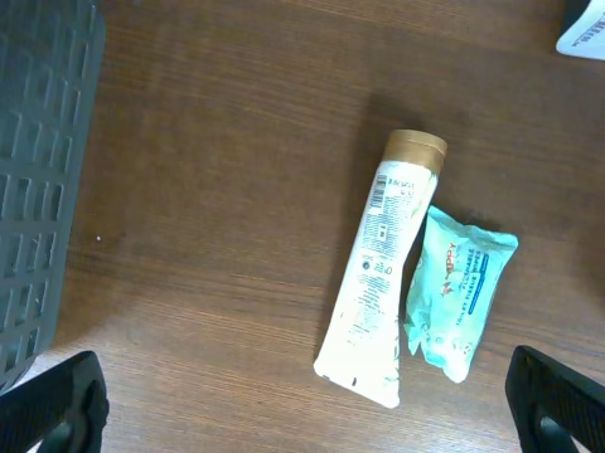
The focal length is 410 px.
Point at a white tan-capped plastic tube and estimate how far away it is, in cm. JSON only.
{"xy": [359, 354], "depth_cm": 32.4}
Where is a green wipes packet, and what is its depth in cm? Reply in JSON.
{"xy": [468, 252], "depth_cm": 32.0}
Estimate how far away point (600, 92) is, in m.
0.36
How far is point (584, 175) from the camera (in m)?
0.36
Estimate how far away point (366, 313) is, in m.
0.32
